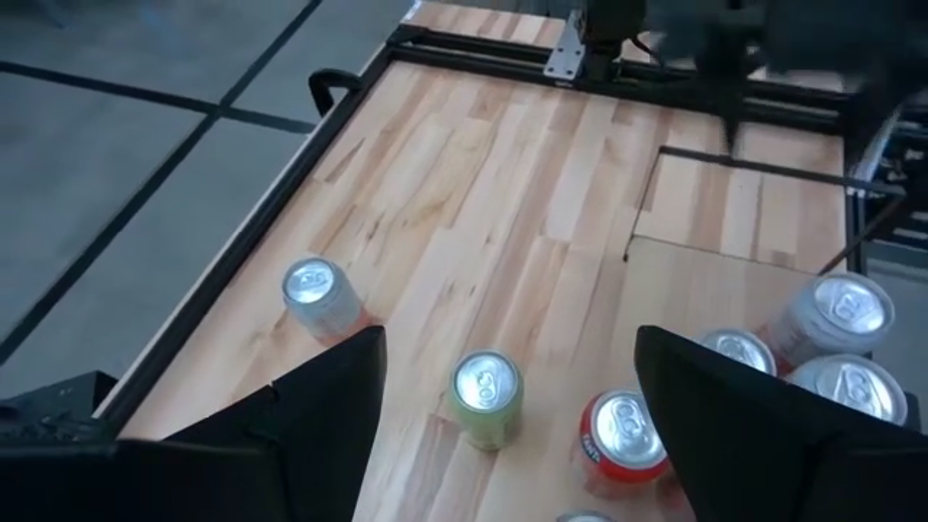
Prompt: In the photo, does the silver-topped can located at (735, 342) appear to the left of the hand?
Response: no

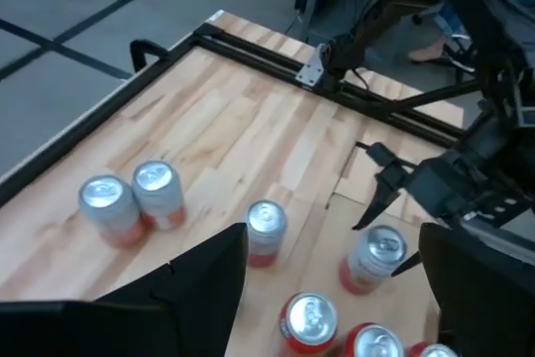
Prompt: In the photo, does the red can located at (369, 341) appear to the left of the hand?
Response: no

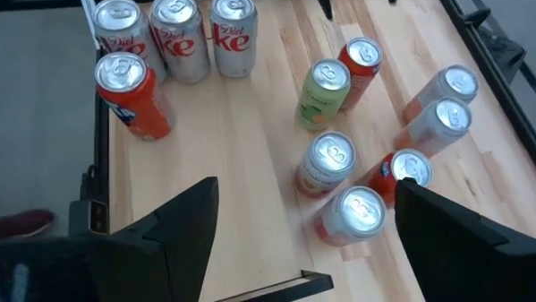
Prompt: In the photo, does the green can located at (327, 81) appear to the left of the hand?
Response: no

